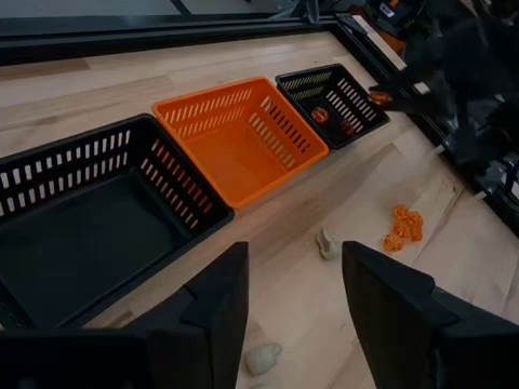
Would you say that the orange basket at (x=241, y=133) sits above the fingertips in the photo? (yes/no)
Yes.
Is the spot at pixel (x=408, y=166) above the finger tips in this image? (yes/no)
Yes.
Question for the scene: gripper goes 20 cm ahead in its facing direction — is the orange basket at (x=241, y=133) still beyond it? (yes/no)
Yes.
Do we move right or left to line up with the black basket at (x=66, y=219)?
Left.
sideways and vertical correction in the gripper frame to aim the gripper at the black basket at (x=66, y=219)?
Left: 16.5 cm / down: 5.1 cm.
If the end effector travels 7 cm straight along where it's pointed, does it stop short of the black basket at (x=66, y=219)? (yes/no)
Yes.
